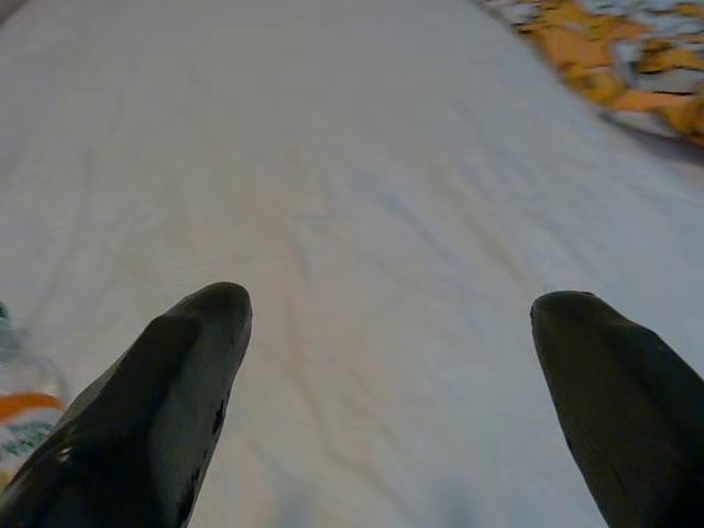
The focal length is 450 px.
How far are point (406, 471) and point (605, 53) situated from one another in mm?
629

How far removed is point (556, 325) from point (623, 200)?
0.397 m

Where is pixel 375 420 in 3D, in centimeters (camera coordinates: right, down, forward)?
(1.1, 9.8, 27.7)

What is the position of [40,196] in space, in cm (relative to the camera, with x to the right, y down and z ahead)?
(-31.6, -6.9, 43.3)

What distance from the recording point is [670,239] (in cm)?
38.3

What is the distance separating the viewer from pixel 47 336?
319 millimetres

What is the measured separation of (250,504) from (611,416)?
0.228 meters

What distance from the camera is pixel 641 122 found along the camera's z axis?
0.474 m

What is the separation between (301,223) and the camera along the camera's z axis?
0.401 meters

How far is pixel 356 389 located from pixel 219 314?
0.220m

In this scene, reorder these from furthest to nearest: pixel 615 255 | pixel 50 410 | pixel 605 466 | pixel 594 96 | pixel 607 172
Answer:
1. pixel 594 96
2. pixel 607 172
3. pixel 615 255
4. pixel 50 410
5. pixel 605 466

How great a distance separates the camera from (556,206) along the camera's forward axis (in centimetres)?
41.5

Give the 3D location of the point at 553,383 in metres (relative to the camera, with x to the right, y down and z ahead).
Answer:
(0.041, 0.025, 0.093)

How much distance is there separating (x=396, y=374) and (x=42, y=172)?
433 mm

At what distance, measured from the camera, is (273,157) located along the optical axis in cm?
47.4

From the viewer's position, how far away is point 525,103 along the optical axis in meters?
0.548

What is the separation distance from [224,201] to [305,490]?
0.900 ft

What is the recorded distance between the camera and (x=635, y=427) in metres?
0.065

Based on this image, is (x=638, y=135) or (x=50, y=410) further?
(x=638, y=135)

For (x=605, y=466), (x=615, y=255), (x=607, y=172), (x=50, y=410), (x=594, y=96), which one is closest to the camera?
(x=605, y=466)

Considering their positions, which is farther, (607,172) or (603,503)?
(607,172)

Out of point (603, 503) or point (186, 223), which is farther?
point (186, 223)

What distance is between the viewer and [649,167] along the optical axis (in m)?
0.453
